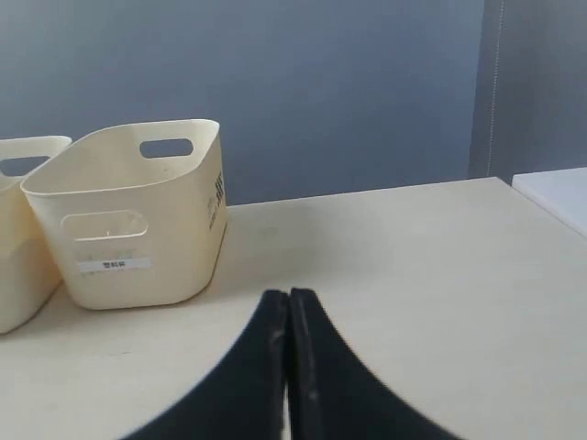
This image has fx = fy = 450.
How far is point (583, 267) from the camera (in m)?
0.481
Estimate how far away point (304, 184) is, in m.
0.990
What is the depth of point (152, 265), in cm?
45.3
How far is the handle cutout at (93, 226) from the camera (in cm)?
42.3
